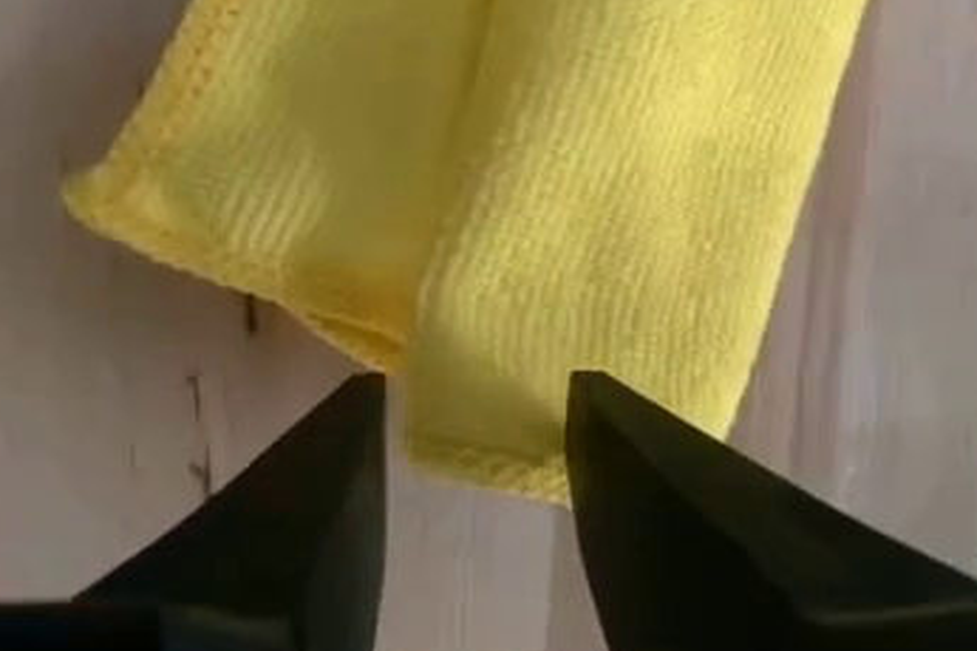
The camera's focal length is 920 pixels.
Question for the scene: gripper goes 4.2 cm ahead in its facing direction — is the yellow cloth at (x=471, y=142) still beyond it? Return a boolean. False
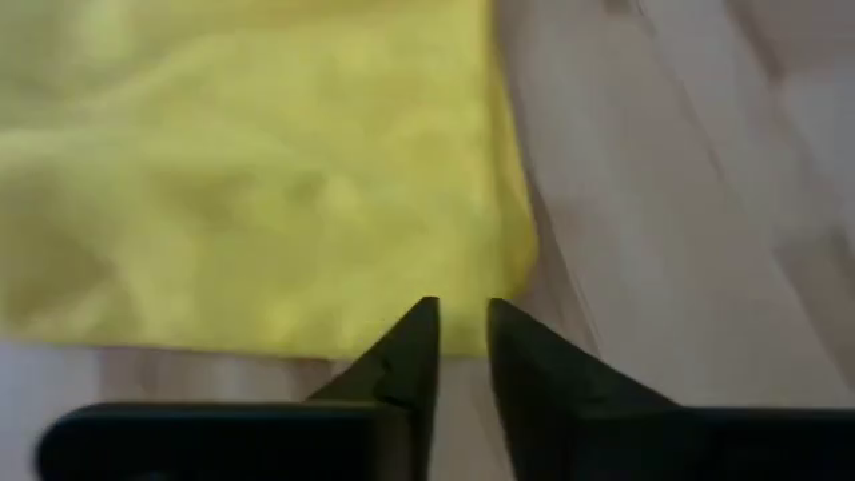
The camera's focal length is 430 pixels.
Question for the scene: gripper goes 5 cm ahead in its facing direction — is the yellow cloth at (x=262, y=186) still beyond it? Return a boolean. True
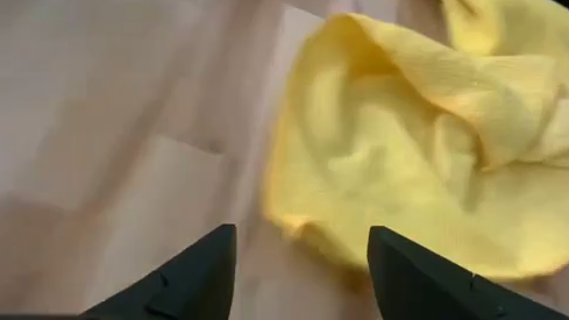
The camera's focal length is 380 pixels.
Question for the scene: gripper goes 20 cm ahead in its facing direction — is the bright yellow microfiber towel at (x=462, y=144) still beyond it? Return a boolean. False
